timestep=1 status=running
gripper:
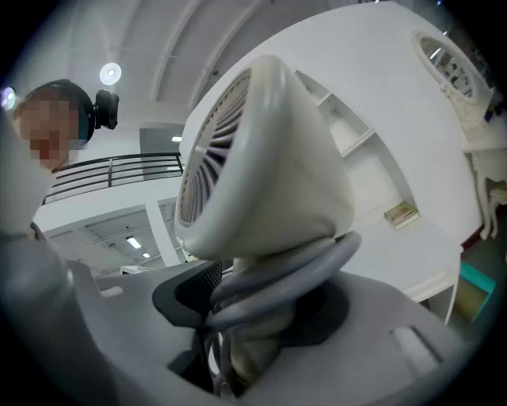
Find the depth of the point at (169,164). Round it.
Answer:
2.5 m.
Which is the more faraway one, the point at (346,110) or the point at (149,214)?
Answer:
The point at (149,214).
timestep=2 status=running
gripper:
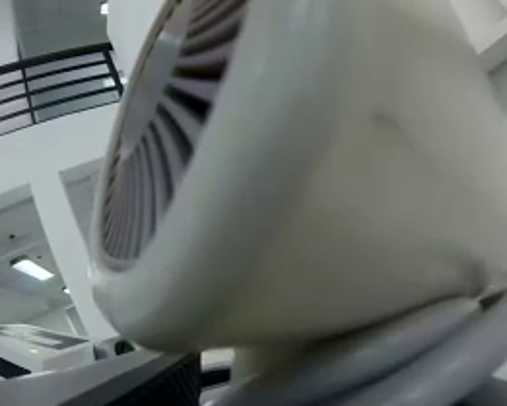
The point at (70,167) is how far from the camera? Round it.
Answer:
2.0 m.
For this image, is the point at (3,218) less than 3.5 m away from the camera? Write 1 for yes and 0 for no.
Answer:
1
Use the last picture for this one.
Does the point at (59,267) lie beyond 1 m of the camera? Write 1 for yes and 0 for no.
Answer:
1
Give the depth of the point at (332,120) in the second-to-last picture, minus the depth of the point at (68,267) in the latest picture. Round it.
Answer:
-1.0 m.
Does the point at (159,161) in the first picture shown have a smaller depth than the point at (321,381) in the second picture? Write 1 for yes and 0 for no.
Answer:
0
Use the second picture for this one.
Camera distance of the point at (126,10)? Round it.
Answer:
1.9 m.
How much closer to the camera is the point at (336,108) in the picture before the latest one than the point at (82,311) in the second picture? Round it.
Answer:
1.0 m.
